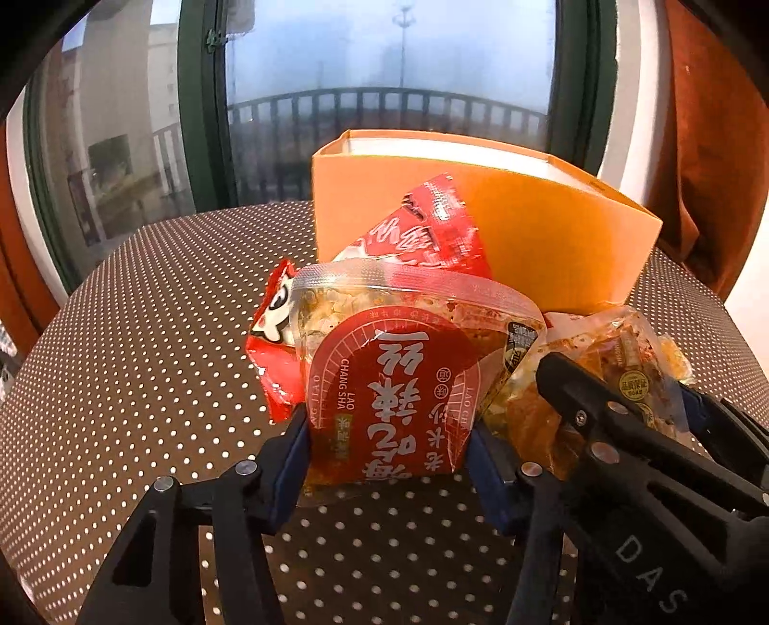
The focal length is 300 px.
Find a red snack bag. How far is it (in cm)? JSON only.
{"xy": [270, 350], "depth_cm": 12.8}
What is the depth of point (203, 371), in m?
0.174
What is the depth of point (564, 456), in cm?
9.2
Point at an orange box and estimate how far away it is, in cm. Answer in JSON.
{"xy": [564, 239], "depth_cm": 17.6}
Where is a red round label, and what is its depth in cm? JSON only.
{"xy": [393, 381], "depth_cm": 9.9}
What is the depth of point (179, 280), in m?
0.255
